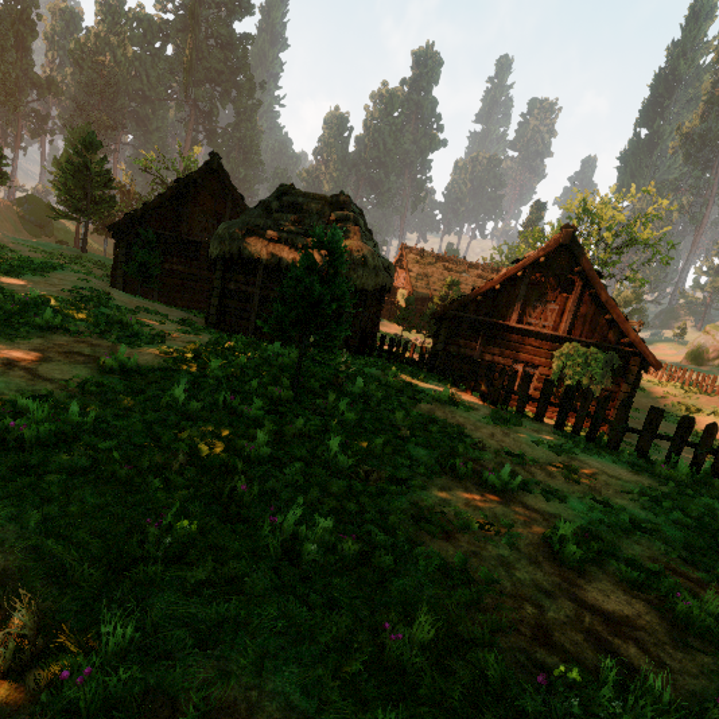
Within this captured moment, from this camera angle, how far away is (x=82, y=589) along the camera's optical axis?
311cm

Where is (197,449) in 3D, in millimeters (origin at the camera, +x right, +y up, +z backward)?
(-2239, -1242, -5721)

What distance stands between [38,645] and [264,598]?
5.19 feet

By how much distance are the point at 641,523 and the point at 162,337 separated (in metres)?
11.9

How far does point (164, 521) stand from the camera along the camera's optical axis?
12.4ft

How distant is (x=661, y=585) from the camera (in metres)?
5.14

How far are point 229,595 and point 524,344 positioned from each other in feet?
60.5

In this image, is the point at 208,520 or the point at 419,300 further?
the point at 419,300

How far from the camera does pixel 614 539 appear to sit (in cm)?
596

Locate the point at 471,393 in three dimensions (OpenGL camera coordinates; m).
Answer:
(3.62, -1.17, -14.29)

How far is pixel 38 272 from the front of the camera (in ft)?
53.7

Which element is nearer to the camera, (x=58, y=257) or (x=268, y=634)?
(x=268, y=634)

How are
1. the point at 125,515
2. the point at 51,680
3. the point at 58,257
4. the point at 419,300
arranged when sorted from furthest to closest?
the point at 419,300 → the point at 58,257 → the point at 125,515 → the point at 51,680

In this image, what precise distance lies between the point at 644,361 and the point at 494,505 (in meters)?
15.2

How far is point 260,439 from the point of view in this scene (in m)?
6.11

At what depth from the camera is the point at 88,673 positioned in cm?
229

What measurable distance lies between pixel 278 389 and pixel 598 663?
6839 mm

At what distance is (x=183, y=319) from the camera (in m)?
17.3

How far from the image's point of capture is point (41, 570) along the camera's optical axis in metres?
3.12

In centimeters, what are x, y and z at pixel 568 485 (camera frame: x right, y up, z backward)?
(373, -229, -787)

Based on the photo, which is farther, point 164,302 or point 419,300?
point 419,300

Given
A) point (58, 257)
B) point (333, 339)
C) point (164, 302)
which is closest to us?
point (333, 339)

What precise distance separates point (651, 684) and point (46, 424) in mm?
6368
